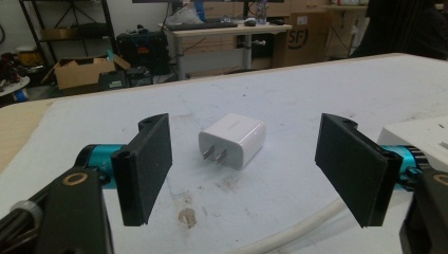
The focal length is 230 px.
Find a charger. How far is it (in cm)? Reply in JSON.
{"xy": [231, 140], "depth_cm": 19.2}
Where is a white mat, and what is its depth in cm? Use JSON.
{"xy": [295, 100], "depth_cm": 33.7}
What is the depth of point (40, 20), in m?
2.38
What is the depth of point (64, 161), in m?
0.21
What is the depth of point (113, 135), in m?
0.26
